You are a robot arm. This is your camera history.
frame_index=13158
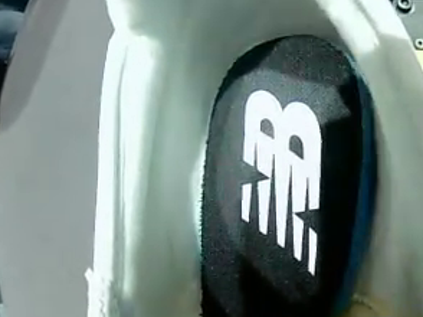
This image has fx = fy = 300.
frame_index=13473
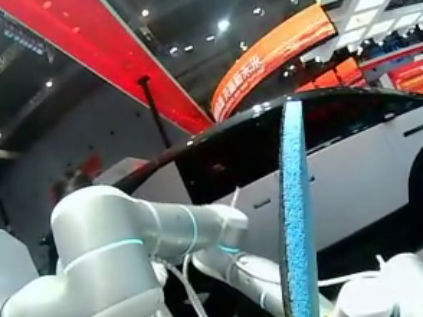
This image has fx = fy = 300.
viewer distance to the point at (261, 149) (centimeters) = 283.3
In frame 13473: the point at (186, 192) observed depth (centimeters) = 285.2
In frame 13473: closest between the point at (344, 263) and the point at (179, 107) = point at (344, 263)
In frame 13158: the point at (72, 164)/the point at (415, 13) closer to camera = point at (415, 13)
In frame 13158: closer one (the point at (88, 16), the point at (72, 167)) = point at (72, 167)
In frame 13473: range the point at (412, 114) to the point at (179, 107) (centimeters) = 546.3
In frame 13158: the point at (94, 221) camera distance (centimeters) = 19.5
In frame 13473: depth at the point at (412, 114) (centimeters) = 240.3
